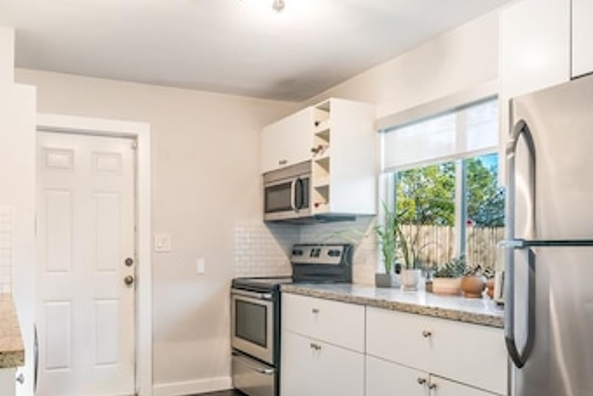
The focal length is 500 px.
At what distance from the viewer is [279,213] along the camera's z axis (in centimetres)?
395

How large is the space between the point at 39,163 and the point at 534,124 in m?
3.10

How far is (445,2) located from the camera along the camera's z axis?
2.78 metres

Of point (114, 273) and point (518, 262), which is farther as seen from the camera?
point (114, 273)

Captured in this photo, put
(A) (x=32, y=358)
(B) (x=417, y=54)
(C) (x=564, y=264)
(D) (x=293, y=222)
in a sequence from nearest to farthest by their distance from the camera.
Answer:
(C) (x=564, y=264)
(A) (x=32, y=358)
(B) (x=417, y=54)
(D) (x=293, y=222)

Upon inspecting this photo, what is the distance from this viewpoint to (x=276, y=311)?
134 inches

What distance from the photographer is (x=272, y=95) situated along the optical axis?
14.0ft

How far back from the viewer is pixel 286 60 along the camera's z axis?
348 cm

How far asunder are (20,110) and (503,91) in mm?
2513

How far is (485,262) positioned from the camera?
2.92 meters

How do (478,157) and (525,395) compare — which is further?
(478,157)

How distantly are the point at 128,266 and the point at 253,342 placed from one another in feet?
3.69

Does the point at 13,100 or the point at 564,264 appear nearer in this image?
the point at 564,264

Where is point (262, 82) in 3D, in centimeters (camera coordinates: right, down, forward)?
(-28, -85, 392)

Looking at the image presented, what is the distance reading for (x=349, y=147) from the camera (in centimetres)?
355

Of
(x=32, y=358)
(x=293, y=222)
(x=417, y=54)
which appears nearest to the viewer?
(x=32, y=358)

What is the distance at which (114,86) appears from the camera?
3.71 m

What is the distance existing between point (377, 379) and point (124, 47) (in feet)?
8.06

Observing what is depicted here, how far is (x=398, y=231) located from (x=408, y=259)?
0.19 m

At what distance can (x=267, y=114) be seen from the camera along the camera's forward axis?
4.36 metres

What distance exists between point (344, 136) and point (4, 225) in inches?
87.8

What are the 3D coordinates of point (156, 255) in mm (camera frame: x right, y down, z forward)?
(-1085, 449, 3708)

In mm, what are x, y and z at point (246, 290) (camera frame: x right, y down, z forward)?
(-393, 721, 3751)
